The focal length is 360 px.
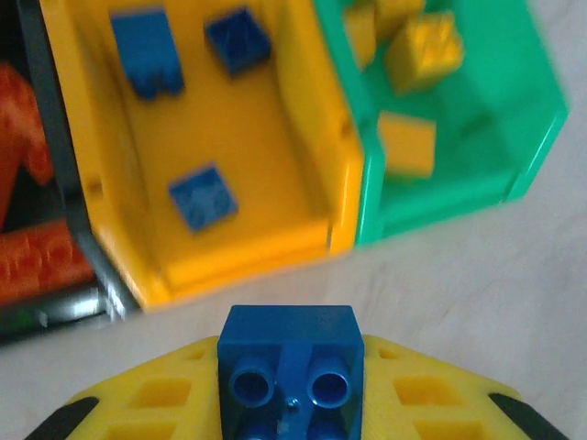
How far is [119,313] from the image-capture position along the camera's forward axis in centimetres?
18.6

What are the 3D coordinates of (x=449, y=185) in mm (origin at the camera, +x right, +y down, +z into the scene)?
(94, -21, 209)

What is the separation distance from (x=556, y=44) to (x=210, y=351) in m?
0.359

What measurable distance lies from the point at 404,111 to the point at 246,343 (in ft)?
0.754

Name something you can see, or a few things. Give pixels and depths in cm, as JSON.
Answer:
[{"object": "green container", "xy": [440, 206], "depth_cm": 21.2}, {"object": "blue lego", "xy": [289, 366], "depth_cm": 7.6}, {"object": "yellow container", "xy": [249, 252], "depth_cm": 18.9}]

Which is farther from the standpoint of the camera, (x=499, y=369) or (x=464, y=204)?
(x=499, y=369)

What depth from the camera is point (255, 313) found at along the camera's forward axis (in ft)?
0.292

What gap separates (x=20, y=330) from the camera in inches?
6.99

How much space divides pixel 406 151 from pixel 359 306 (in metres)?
0.104

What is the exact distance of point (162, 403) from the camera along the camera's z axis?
70mm

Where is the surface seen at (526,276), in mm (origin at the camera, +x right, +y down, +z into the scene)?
(173, 40, 260)

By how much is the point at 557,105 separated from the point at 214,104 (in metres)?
0.196

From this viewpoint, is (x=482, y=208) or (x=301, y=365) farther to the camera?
(x=482, y=208)

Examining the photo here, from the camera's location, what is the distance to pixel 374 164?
170 mm

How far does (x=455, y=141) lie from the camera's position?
25.4 centimetres

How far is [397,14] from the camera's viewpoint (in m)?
0.226

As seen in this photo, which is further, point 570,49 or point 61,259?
point 570,49

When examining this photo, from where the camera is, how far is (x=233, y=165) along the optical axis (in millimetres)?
233
